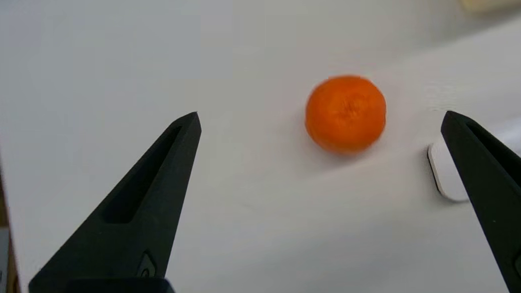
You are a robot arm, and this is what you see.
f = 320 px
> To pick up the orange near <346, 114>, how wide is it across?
I'd estimate 6.8 cm.
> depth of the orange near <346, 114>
Roughly 26.1 cm from the viewpoint.
